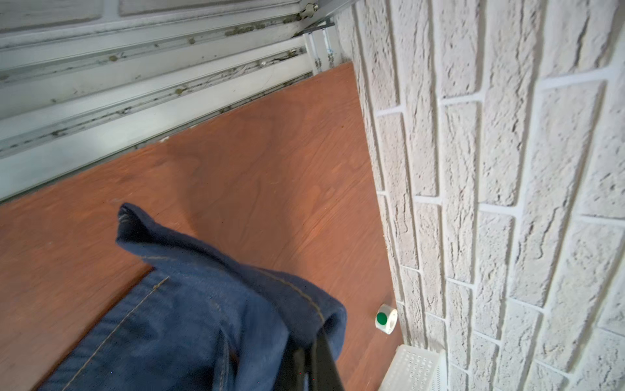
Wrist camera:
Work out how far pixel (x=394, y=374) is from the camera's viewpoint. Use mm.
567 millimeters.
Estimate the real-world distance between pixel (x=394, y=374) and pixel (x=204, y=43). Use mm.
746 millimeters.
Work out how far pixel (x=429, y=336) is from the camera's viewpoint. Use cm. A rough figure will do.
57 centimeters.
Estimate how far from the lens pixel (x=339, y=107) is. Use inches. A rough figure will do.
13 inches.
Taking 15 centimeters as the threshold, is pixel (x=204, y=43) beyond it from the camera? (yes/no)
Yes.
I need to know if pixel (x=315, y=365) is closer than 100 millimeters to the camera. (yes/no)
Yes.
